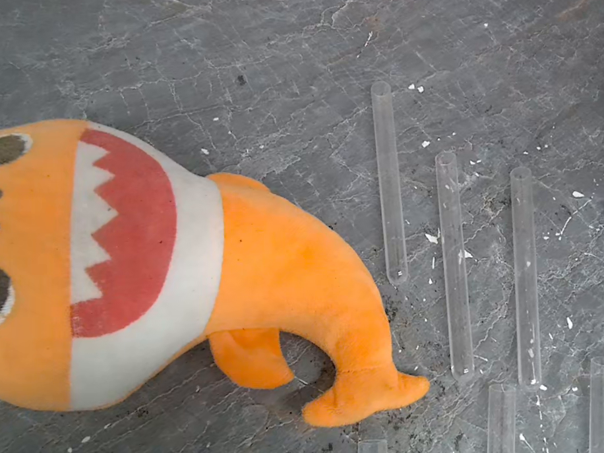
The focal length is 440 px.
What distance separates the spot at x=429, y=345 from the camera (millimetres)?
253
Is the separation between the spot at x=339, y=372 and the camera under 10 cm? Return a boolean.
False
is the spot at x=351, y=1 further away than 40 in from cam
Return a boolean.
False
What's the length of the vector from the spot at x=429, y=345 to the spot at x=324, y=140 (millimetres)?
156
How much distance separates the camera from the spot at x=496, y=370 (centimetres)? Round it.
24
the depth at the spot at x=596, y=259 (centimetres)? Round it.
28
